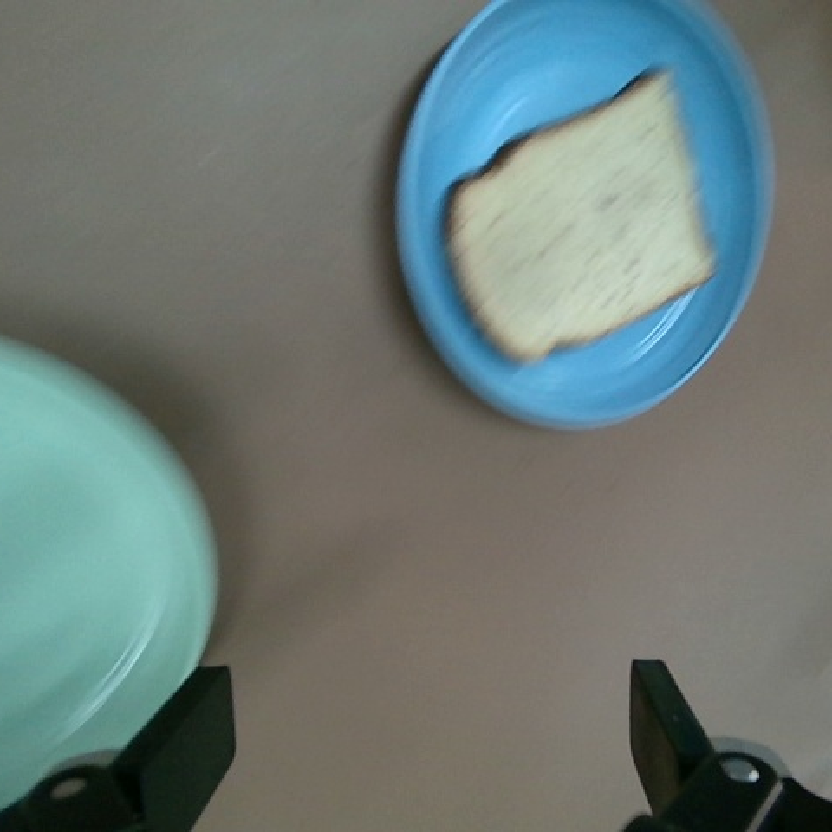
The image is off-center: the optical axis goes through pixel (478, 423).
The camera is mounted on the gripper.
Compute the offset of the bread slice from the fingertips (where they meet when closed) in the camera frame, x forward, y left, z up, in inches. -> (5.4, -2.1, 5.8)
